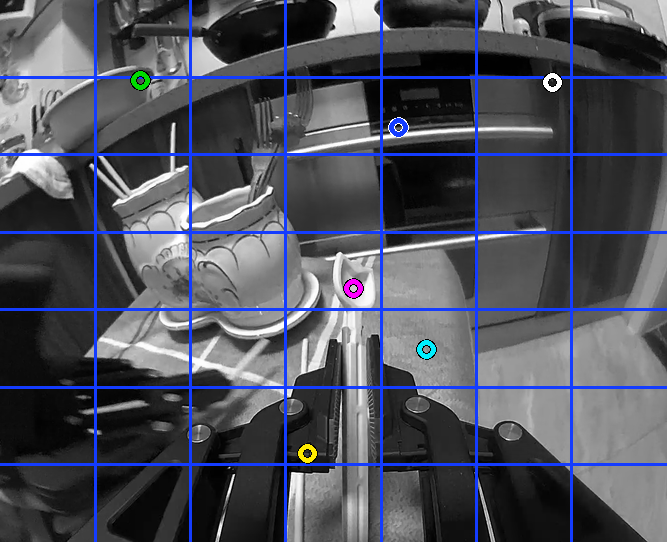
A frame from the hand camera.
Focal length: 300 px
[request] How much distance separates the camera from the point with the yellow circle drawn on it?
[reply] I'd estimate 6.4 centimeters.
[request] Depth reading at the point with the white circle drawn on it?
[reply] Depth: 38.3 centimeters.
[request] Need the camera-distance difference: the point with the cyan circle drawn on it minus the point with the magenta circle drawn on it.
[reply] Roughly 7.1 centimeters farther from the camera.
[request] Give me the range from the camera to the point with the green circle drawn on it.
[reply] It's 48.7 centimeters away.
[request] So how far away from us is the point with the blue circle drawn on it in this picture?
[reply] Maybe 47.4 centimeters.
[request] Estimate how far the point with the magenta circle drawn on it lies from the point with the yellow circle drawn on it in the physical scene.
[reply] Best guess: 8.3 centimeters.
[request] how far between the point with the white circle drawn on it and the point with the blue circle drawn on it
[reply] I get 34.8 centimeters.
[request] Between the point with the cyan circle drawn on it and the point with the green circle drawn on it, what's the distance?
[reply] Best guess: 77.6 centimeters.
